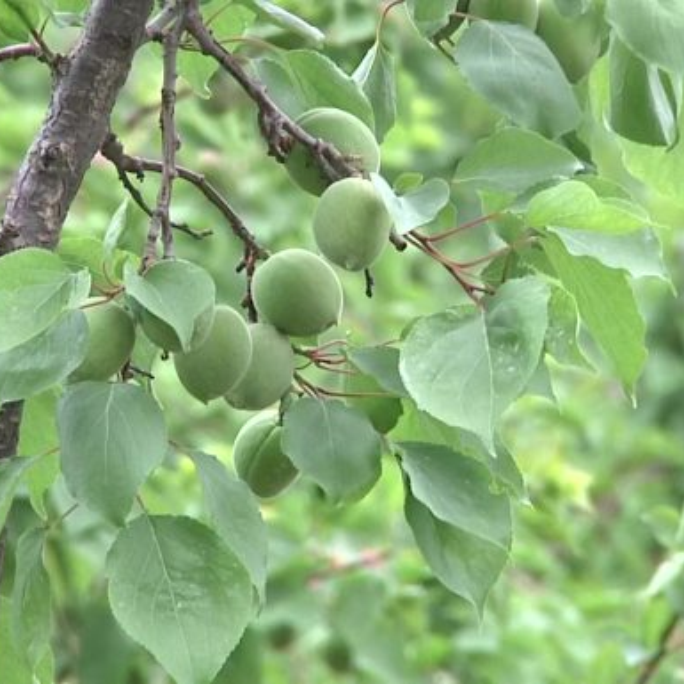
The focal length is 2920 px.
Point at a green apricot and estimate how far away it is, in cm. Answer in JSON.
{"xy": [336, 137], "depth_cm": 124.9}
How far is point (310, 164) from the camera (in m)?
1.244
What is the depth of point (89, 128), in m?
1.269
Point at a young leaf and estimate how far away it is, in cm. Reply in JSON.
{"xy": [604, 308], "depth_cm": 121.6}
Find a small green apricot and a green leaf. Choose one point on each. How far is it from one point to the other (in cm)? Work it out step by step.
Small green apricot: pixel (217, 357), depth ≈ 118.0 cm
Green leaf: pixel (477, 357), depth ≈ 115.0 cm
Offset in the image plane ≈ 10.3 cm
Depth offset = 118.0 - 115.0 = 3.0 cm
Straight-line distance = √(offset in the image plane² + depth offset²) = √(10.3² + 3.0²) = 10.7 cm
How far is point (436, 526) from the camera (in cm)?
124.1
